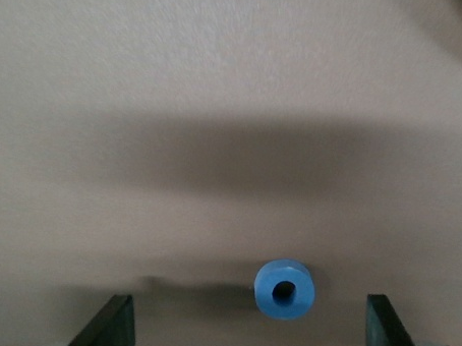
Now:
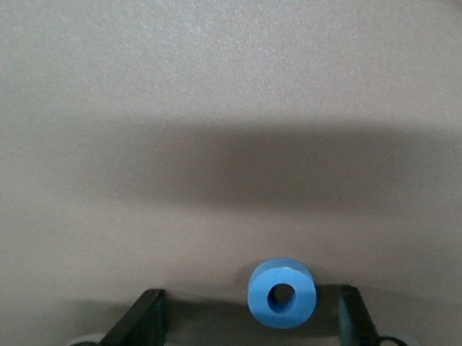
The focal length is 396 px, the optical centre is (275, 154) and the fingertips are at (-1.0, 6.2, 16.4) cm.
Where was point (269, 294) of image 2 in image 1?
[273, 290]
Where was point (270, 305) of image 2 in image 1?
[274, 300]
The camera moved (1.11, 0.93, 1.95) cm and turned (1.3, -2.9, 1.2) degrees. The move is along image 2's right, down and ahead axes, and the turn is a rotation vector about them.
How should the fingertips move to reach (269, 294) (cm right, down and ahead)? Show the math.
Match in image 1: (273, 290)
Lens distortion: small
With the camera's turn undone = (273, 290) rotated by (-1.3, 2.9, -1.2) degrees = (296, 300)
Disparity in x = 296 - 269 = 27 px
Pixels from centre = 296 - 275 = 21 px
Depth = (focal length * move right - pixels from centre * move ahead) / disparity = (396 * 1.11 - 21 * 1.95) / 27 = (439.56 - 40.95) / 27 = 398.61 / 27 = 14.8 cm
Right of the camera = (x - centre x) * depth / focal length = (269 - 275) * 14.8 / 396 = -0.2 cm
Down from the camera = (y - centre y) * depth / focal length = (294 - 154) * 14.8 / 396 = 5.2 cm
Offset = (right, down, depth) - fingertips = (-0.2, 5.2, 14.8) - (-1.0, 6.2, 16.4) = (0.8, -1.0, -1.6) cm
Between the fingers? maybe
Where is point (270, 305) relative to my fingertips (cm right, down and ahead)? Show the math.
Match in image 1: (274, 300)
Lens distortion: small
With the camera's turn undone = (274, 300) rotated by (-1.3, 2.9, -1.2) degrees = (297, 310)
Disparity in x = 297 - 270 = 27 px
Pixels from centre = 297 - 275 = 22 px
Depth = (focal length * move right - pixels from centre * move ahead) / disparity = (396 * 1.11 - 22 * 1.95) / 27 = (439.56 - 42.9) / 27 = 396.66 / 27 = 14.7 cm
Right of the camera = (x - centre x) * depth / focal length = (270 - 275) * 14.7 / 396 = -0.2 cm
Down from the camera = (y - centre y) * depth / focal length = (305 - 154) * 14.7 / 396 = 5.6 cm
Offset = (right, down, depth) - fingertips = (-0.2, 5.6, 14.7) - (-1.0, 6.2, 16.4) = (0.8, -0.6, -1.7) cm
Between the fingers? yes
